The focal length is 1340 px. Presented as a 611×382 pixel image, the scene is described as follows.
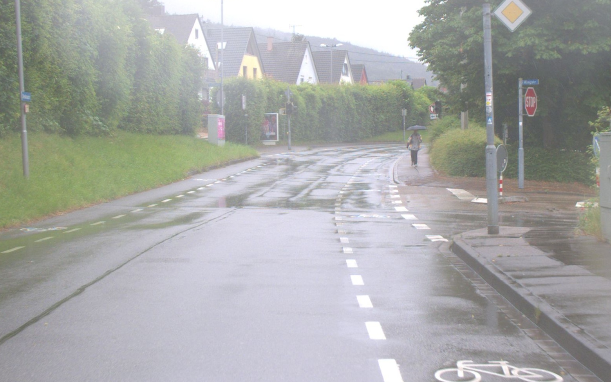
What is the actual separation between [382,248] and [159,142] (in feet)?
112

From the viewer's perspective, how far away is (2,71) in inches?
1309

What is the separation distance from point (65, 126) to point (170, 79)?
17.0m

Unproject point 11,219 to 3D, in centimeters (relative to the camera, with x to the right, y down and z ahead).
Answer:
(-531, 52, 2413)

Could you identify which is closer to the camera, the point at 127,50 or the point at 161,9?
the point at 127,50

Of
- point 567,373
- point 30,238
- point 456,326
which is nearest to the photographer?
point 567,373

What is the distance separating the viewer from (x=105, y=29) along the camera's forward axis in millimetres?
45465

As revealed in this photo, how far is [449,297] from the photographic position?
1282 cm

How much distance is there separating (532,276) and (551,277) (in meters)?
0.20

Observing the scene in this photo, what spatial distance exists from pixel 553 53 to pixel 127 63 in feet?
54.0

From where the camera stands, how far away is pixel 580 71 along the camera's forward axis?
4306 centimetres

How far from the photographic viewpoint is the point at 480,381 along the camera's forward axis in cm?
857

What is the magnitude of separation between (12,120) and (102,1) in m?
11.5

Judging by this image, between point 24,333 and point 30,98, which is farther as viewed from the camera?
point 30,98

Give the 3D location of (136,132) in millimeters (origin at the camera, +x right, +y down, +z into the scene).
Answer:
(-6487, -2217, 51271)

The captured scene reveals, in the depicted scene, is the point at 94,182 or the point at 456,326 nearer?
the point at 456,326

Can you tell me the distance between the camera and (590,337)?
9859 mm

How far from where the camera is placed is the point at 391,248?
18.0 m

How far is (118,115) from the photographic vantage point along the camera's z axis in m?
48.0

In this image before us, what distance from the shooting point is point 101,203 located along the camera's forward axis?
98.9 ft

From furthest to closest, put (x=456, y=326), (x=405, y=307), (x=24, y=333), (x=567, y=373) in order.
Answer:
(x=405, y=307) → (x=456, y=326) → (x=24, y=333) → (x=567, y=373)

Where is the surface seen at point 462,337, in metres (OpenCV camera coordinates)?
(1.21, 1.13, 10.39)

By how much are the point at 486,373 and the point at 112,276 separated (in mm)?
6807
